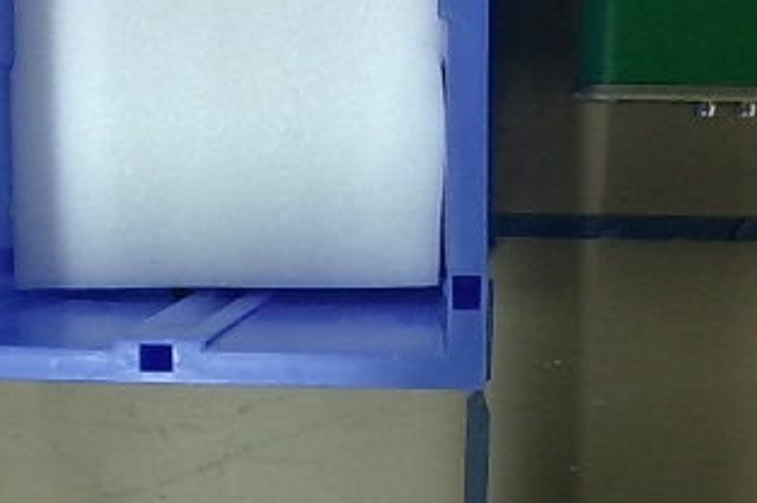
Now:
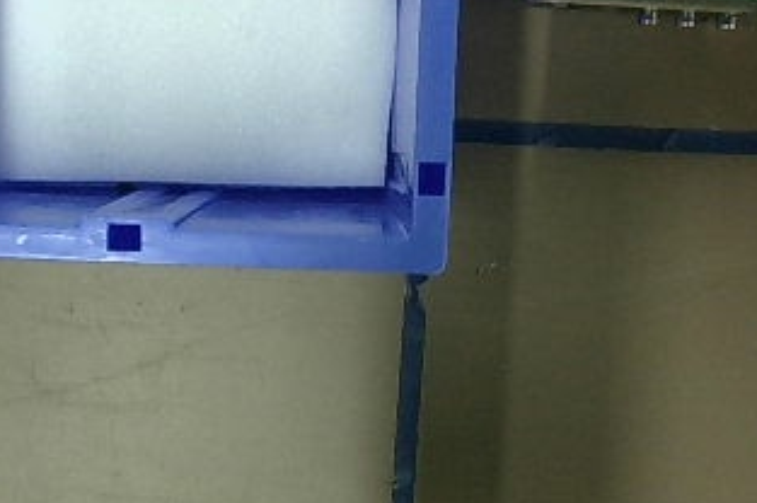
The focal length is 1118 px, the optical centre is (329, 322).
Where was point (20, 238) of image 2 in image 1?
[54, 360]
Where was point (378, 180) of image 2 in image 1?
[433, 280]
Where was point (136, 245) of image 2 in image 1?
[168, 365]
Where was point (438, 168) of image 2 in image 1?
[473, 280]
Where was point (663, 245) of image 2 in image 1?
[741, 337]
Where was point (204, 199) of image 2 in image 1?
[250, 307]
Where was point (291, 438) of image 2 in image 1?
out of view
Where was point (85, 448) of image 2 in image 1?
out of view
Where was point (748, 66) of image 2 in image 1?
out of view
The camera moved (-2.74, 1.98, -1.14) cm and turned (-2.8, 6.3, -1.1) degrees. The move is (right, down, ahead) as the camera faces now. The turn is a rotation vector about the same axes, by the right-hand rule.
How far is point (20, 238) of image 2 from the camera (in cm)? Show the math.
Same point in image 1: (54, 360)
Lens distortion: small
Corrected for the turn = (54, 360) rotated by (2.8, -6.3, 1.1) degrees = (-81, 299)
Disparity in x = -81 - 20 = -101 px
Pixels from centre = -81 - 329 = -410 px
Depth = (focal length * move right - pixels from centre * move ahead) / disparity = (1118 * (-2.74) - (-410) * (-1.14)) / (-101) = (-3063.32 - 467.4) / (-101) = -3530.72 / (-101) = 35.0 cm
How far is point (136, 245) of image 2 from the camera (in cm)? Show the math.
Same point in image 1: (168, 365)
Lens distortion: small
Corrected for the turn = (168, 365) rotated by (2.8, -6.3, 1.1) degrees = (40, 306)
Disparity in x = 40 - 136 = -96 px
Pixels from centre = 40 - 329 = -289 px
Depth = (focal length * move right - pixels from centre * move ahead) / disparity = (1118 * (-2.74) - (-289) * (-1.14)) / (-96) = (-3063.32 - 329.46) / (-96) = -3392.78 / (-96) = 35.3 cm
